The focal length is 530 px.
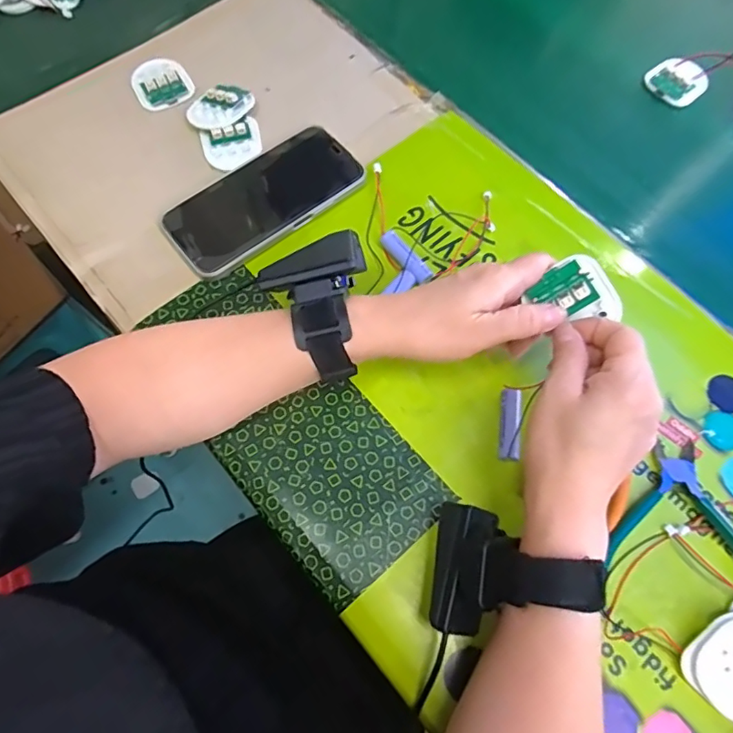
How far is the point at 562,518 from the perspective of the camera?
274 mm

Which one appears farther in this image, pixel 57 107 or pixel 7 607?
pixel 57 107

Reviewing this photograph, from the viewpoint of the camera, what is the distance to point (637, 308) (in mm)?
404

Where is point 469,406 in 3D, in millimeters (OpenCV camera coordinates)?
(73, 28, 375)

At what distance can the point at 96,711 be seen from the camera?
0.675 ft

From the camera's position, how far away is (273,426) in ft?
1.208

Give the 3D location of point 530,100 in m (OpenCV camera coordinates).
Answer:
(0.310, -0.503, 1.002)

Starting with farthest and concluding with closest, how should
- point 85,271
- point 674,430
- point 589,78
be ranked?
1. point 589,78
2. point 85,271
3. point 674,430

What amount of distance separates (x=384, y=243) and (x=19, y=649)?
0.331 meters

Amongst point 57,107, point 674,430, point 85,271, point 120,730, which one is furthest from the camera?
point 57,107

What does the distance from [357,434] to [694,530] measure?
0.755 ft

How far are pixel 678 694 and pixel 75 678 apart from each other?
32.2 cm

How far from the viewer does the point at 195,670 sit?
0.342 meters

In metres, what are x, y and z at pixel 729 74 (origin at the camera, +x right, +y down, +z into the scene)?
(0.347, -0.279, 0.508)

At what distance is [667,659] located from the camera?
0.318m

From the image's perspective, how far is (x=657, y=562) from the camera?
33.8 cm

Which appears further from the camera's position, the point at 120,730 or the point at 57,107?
the point at 57,107

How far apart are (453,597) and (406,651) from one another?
0.182ft

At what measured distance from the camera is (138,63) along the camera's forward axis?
49.7 centimetres

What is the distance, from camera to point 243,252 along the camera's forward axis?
411 mm

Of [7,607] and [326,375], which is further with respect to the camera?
[326,375]

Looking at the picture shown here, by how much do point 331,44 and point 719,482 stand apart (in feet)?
1.612

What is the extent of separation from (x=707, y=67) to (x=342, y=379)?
18.70 inches
